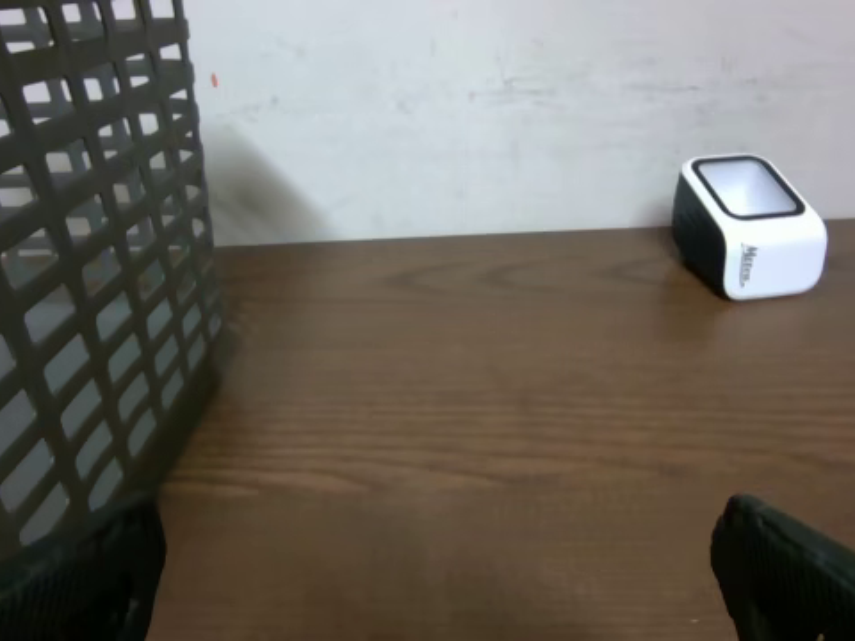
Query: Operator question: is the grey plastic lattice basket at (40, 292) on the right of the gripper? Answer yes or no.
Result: No
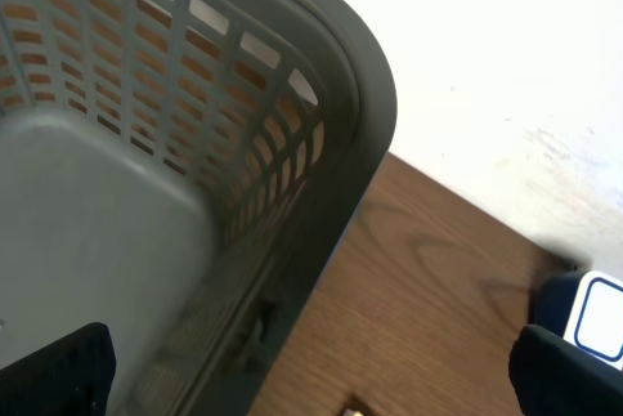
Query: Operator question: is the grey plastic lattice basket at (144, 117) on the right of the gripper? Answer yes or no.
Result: No
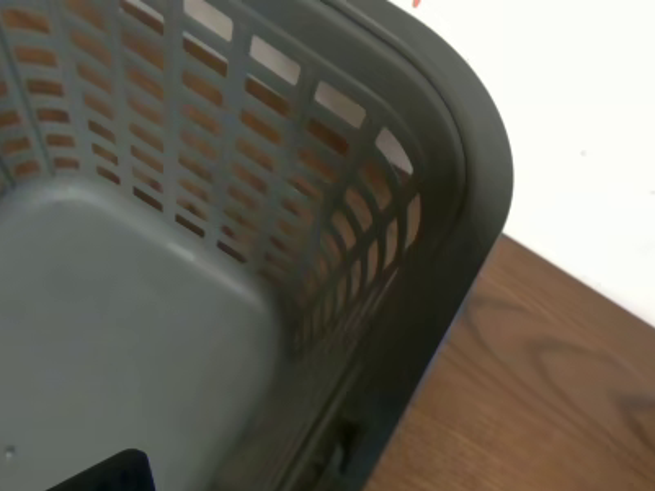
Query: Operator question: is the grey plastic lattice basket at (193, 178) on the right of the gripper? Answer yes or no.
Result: No
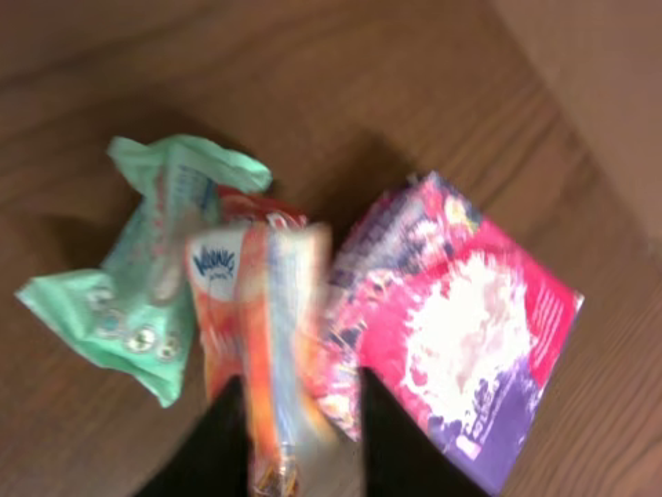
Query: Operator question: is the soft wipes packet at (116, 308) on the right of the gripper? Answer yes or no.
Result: No
